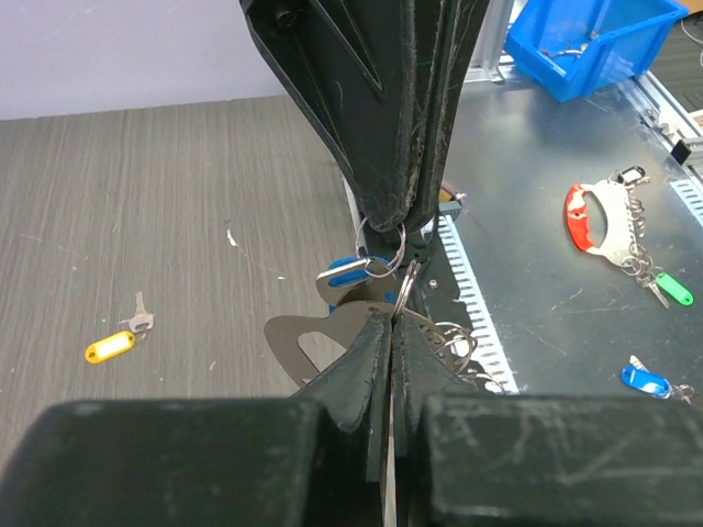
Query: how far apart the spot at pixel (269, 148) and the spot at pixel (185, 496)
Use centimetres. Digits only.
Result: 70.1
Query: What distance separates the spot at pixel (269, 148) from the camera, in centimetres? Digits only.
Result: 70.1
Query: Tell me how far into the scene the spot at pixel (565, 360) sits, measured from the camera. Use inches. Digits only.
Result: 19.3
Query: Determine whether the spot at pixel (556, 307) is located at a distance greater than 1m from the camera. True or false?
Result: false
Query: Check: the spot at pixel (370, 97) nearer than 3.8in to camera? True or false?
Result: false
